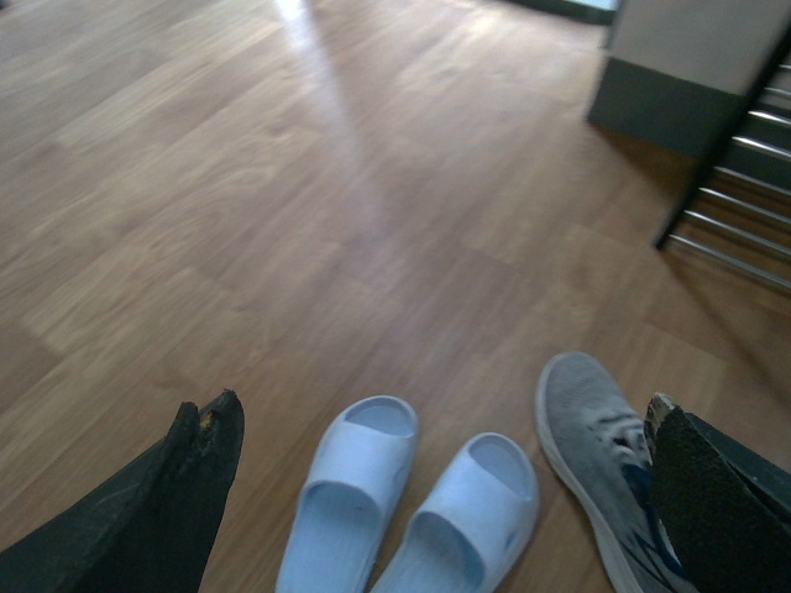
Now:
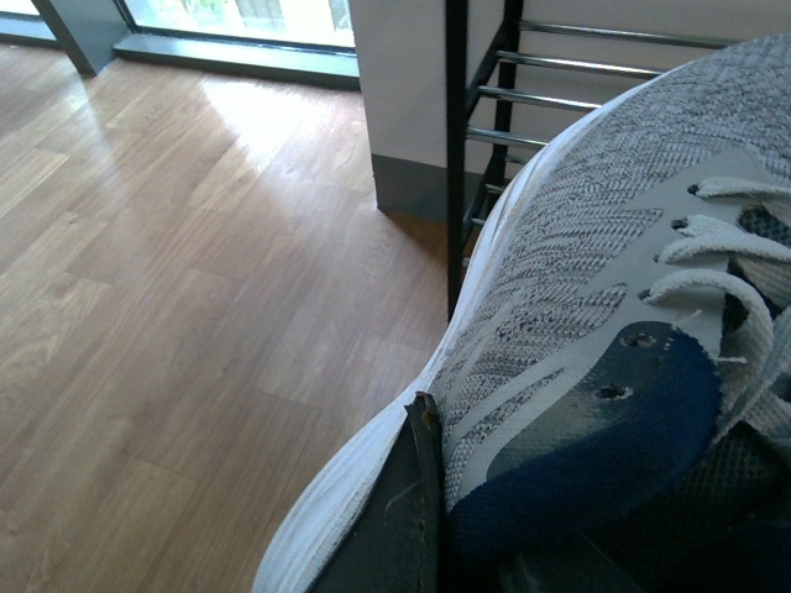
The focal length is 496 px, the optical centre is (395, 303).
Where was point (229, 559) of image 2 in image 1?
hidden
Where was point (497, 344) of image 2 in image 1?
moved
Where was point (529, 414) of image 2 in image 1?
moved
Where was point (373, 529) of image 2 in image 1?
on the gripper
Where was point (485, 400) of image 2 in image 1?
moved
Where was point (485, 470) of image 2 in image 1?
on the gripper
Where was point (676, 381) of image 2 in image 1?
on the gripper
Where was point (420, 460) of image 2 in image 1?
on the gripper
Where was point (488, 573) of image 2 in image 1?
on the gripper
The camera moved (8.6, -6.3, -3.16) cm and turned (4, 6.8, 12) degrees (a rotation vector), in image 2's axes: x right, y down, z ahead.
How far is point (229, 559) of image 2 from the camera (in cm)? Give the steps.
In image 1: hidden, so can't triangulate
Depth by eye ≈ 59.3 cm
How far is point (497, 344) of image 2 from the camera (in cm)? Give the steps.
In image 1: it moved, so can't triangulate
Depth by eye ≈ 9.0 cm
